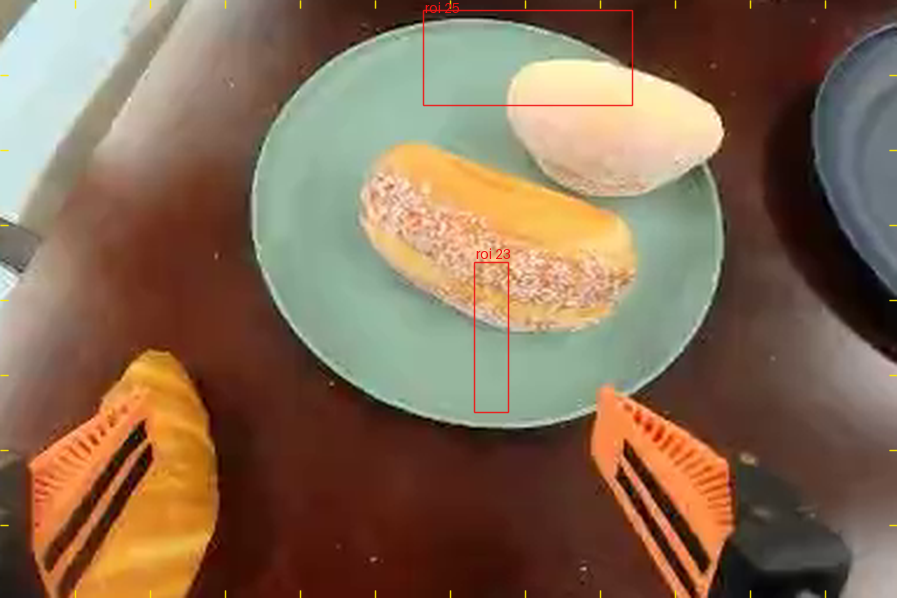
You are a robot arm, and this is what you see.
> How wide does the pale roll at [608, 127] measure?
I'd say 68 millimeters.
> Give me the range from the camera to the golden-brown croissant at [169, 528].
It's 229 millimeters away.
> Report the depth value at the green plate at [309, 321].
Its depth is about 287 millimeters.
